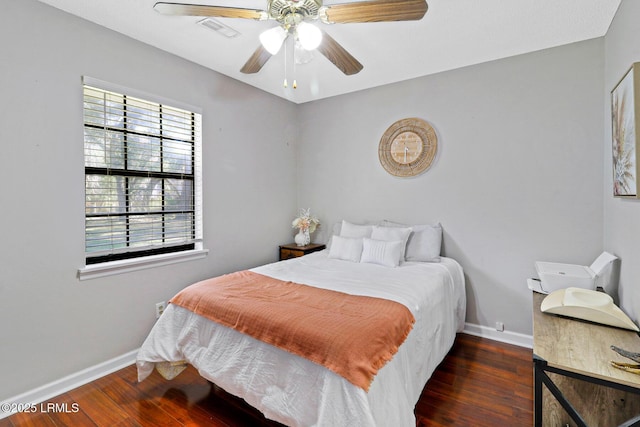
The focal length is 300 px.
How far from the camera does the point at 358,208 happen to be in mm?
3727

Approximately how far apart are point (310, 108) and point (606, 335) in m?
3.66

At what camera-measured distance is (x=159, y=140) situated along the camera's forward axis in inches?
106

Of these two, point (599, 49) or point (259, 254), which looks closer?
point (599, 49)

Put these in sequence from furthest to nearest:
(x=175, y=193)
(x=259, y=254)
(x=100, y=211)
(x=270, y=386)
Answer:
(x=259, y=254)
(x=175, y=193)
(x=100, y=211)
(x=270, y=386)

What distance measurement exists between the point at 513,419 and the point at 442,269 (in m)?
1.13

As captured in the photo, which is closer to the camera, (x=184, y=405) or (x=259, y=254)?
(x=184, y=405)

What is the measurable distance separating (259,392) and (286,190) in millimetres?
2768

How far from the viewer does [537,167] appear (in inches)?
105

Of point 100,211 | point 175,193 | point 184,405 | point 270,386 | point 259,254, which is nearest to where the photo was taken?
point 270,386

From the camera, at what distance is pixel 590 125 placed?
96.6 inches

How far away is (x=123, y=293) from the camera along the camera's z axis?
2.43m

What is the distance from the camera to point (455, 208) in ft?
10.1

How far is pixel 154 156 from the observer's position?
105 inches

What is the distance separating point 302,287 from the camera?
86.7 inches

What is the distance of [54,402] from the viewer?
202 centimetres

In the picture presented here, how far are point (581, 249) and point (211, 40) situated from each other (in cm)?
352

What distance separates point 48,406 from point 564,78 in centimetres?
460

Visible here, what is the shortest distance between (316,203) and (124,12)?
8.87ft

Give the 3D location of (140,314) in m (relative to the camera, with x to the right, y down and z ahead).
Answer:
(-1.52, 0.86, 2.55)

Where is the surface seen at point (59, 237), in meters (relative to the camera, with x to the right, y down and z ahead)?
(-1.83, 0.17, 2.11)

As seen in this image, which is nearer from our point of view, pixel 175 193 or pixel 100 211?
pixel 100 211

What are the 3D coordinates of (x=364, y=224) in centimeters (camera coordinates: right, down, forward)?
(54, 13, 366)
